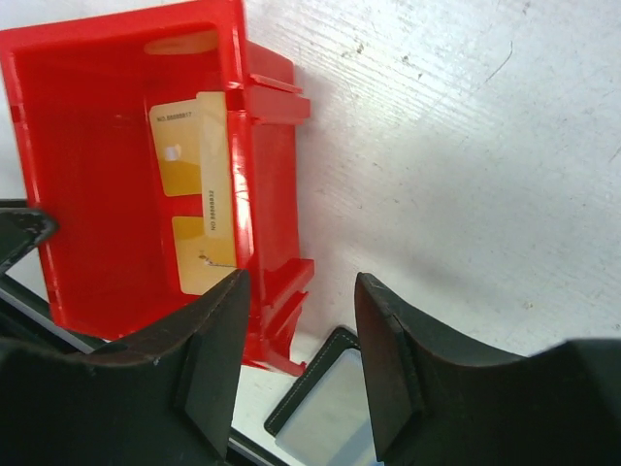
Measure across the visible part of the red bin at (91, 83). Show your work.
Real size ≈ 12.3 cm
Edge pixels: (54, 217), (295, 179)
Size in pixels = sqrt((295 - 54)^2 + (217 - 179)^2) = 244 px
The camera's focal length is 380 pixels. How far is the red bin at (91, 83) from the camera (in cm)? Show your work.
Distance from the camera = focal length * real size / size in pixels = 380 * 12.3 / 244 = 19.2 cm
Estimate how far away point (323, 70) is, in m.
0.204
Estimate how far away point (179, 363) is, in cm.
6.9
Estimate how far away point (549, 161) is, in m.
0.186
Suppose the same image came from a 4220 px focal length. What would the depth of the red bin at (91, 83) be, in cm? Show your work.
Distance from the camera = focal length * real size / size in pixels = 4220 * 12.3 / 244 = 212.7 cm
